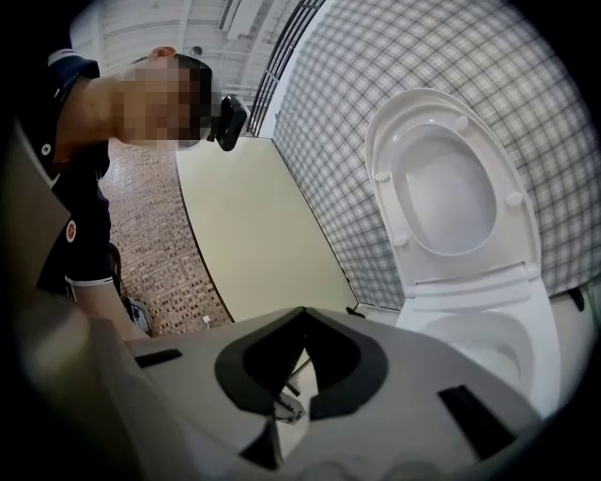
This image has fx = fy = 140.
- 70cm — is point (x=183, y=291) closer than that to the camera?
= nope
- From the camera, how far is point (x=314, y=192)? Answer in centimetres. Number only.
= 103.8
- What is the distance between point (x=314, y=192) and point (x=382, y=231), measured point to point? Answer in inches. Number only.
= 22.8
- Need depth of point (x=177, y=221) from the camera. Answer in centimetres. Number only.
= 188.3
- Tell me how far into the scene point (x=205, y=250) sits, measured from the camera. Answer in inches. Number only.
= 27.9
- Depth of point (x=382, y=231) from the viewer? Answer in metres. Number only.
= 0.673
